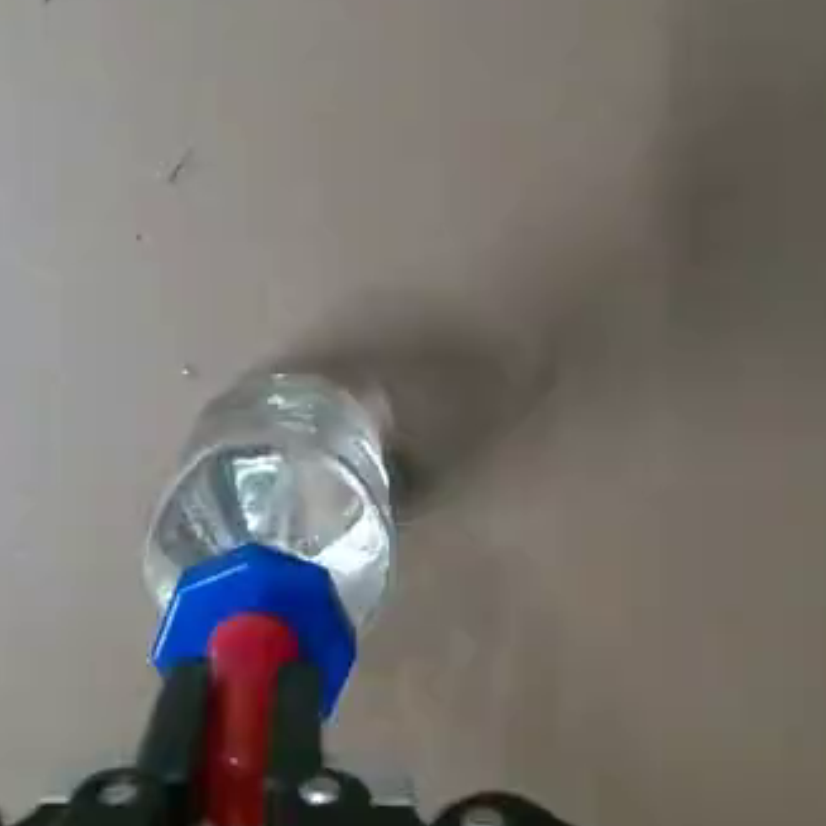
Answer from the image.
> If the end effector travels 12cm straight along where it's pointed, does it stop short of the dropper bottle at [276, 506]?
nope
